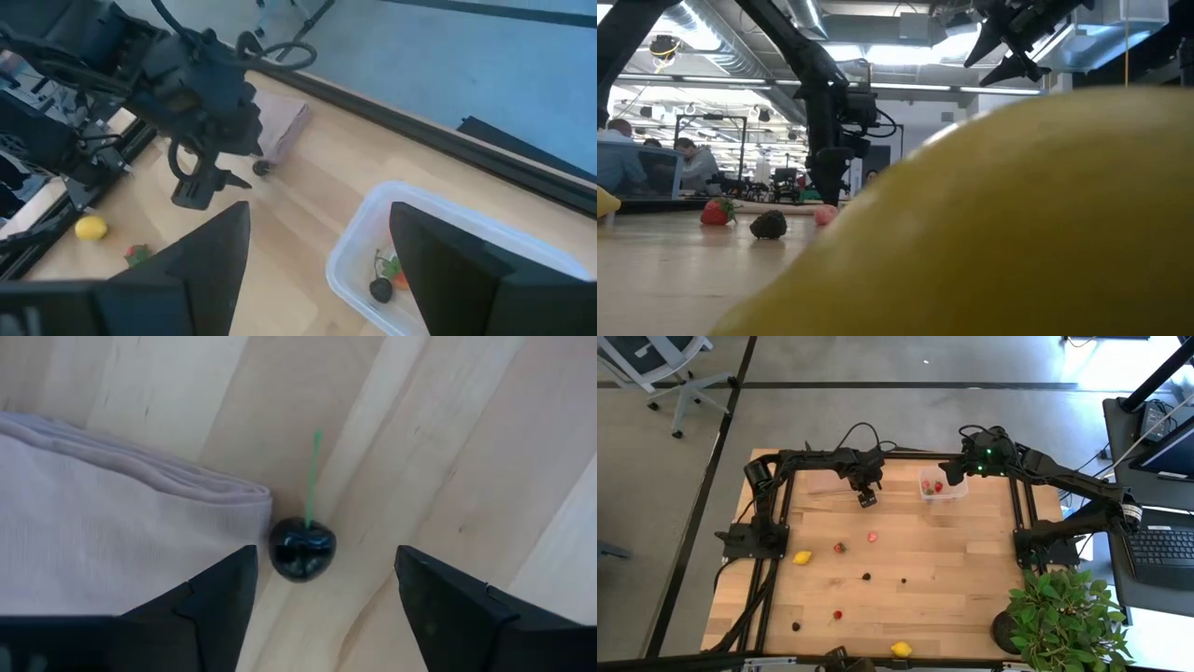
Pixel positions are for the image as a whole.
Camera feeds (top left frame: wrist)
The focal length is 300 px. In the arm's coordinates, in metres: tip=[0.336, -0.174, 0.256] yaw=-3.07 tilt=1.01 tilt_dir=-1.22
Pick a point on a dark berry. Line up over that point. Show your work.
Dark berry: pixel (381, 289)
Going straight down, the gripper lands at: (410, 318)
Offset right in the picture: about -0.023 m
Offset up in the picture: about 0.028 m
Picture right, in the arm's axes = (cos(yaw), sin(yaw)) = (cos(-3.07), sin(-3.07)) = (-0.997, -0.072)
Picture up, in the arm's axes = (-sin(yaw), cos(yaw)) = (0.072, -0.997)
Move = offset right * picture right + offset up * picture up = -0.023 * (-0.997, -0.072) + 0.028 * (0.072, -0.997) = (0.025, -0.026) m
Target = tip + move = (0.336, -0.174) + (0.025, -0.026) = (0.361, -0.200) m
Length of the move = sqrt(0.025^2 + (-0.026)^2) = 0.036 m
Lined up before moving (within 0.02 m)? 0.036 >= 0.02, so no
